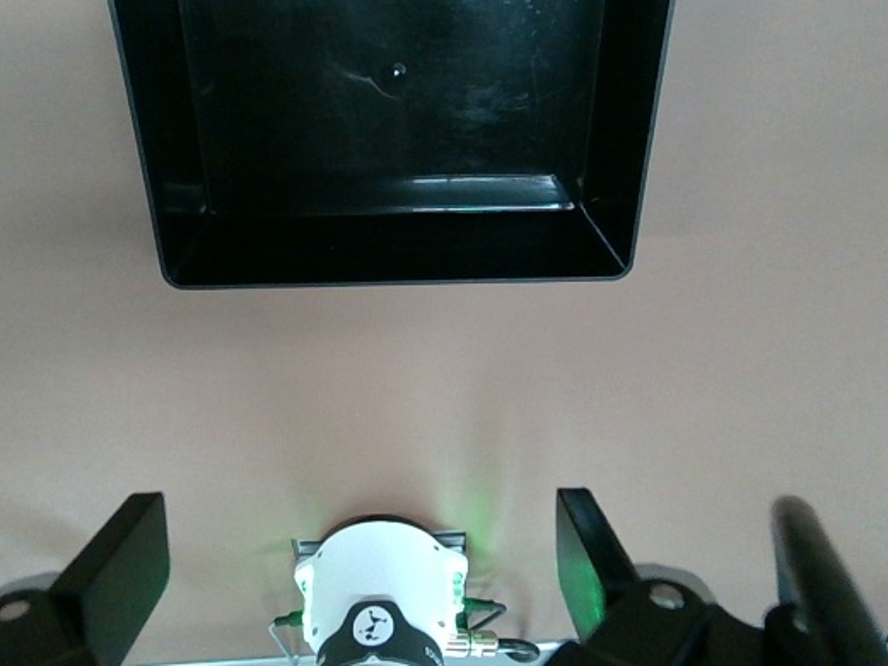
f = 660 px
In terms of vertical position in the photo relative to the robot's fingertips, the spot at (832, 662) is further down.
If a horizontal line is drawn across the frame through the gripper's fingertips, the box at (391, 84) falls above it.
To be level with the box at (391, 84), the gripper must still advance 34.5 centimeters.
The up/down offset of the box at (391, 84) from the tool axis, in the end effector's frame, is 15.0 centimeters up.
